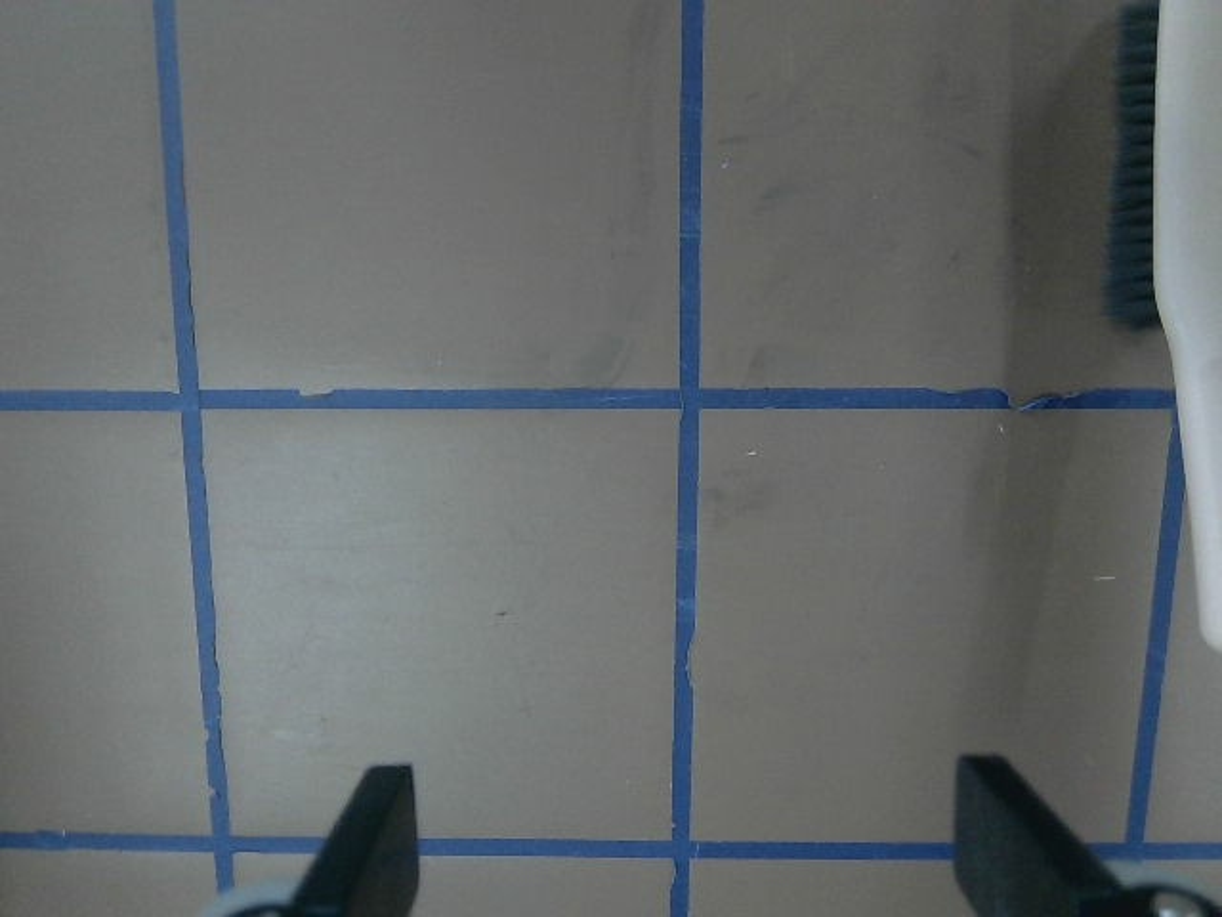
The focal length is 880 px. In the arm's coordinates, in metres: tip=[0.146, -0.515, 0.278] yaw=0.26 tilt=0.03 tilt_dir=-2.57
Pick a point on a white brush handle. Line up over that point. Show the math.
White brush handle: at (1173, 253)
Going straight down, the gripper lands at: (656, 518)
Gap right in the image ≈ 0.216 m
Gap up in the image ≈ 0.119 m
Image right, in the arm's axes = (cos(yaw), sin(yaw)) = (cos(0.26), sin(0.26)) = (0.966, 0.257)
Image up, in the arm's axes = (-sin(yaw), cos(yaw)) = (-0.257, 0.966)
Move = gap right · image right + gap up · image up = 0.216 · (0.966, 0.257) + 0.119 · (-0.257, 0.966) = (0.178, 0.170) m
Target = tip + move = (0.146, -0.515) + (0.178, 0.170) = (0.324, -0.345) m
Distance to move = √(0.178² + 0.170²) = 0.246 m
Lined up already (within 0.02 m)? 0.246 ≥ 0.02, so no
